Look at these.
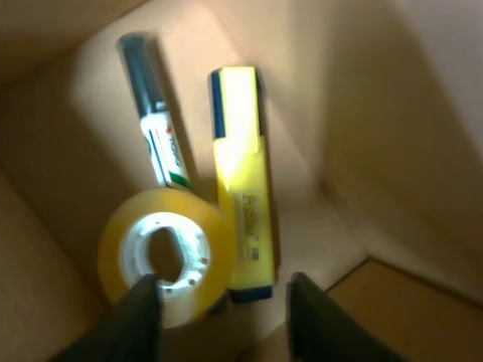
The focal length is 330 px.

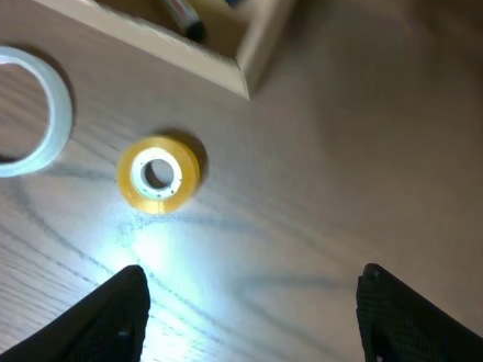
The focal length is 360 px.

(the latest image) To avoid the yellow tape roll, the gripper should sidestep right.
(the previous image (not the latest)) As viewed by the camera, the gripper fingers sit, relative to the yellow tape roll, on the right.
